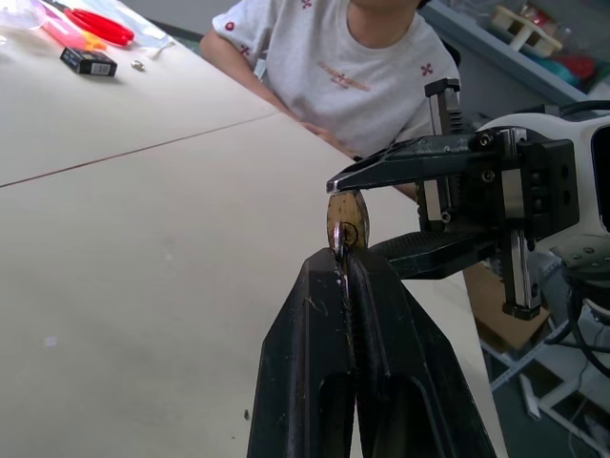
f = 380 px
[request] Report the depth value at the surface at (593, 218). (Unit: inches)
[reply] 5.7
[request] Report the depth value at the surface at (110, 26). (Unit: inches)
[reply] 18.4
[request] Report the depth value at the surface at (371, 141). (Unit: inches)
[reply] 30.8
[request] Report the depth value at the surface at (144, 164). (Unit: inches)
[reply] 12.1
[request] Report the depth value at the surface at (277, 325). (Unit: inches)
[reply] 2.8
